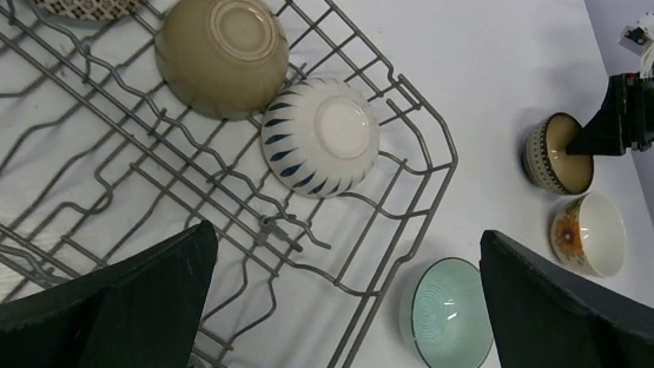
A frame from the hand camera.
> Left or right of the gripper: the rack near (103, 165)?
A: left
B: right
A: left
> Give the straight-line distance between the green bowl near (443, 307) and the tool tip.
A: 36.8 centimetres
B: 22.7 centimetres
C: 14.0 centimetres
D: 59.7 centimetres
A: 36.8 centimetres
> Measured only along the gripper's pointing direction, how far away from the fingertips is the rack?
A: 4.5 centimetres
B: 8.1 centimetres
C: 14.8 centimetres
D: 2.5 centimetres
C: 14.8 centimetres
